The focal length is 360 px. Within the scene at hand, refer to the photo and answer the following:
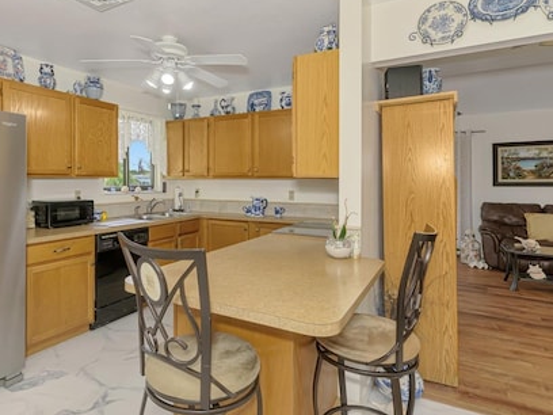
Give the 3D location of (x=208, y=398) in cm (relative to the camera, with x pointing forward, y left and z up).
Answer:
(124, 24, -64)

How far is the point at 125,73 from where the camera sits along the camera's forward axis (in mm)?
3704

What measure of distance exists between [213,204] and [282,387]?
365 cm

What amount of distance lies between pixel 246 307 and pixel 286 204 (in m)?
3.42

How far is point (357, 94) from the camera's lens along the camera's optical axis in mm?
2156

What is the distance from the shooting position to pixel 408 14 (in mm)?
2333

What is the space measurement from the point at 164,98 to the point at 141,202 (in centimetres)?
150

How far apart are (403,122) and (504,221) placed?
4.48 metres

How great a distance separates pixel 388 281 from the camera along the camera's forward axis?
8.56 ft

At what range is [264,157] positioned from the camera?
4.30m

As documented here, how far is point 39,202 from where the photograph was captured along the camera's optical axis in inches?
124

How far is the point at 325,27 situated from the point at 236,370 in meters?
2.13

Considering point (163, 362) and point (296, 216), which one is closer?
point (163, 362)

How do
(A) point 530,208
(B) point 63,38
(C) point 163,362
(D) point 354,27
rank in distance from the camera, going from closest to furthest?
1. (C) point 163,362
2. (D) point 354,27
3. (B) point 63,38
4. (A) point 530,208

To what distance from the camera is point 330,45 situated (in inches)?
92.1

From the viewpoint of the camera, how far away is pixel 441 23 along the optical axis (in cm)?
225

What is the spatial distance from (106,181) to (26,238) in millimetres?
1720

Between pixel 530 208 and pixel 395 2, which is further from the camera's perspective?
pixel 530 208

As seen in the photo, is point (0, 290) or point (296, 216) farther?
point (296, 216)

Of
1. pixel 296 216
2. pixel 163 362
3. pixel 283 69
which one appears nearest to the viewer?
pixel 163 362

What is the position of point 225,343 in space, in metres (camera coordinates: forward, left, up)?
(1.51, 0.22, -0.56)

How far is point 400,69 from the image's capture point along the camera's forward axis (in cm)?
262

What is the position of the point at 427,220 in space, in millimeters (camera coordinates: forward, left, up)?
(2533, -995, -74)
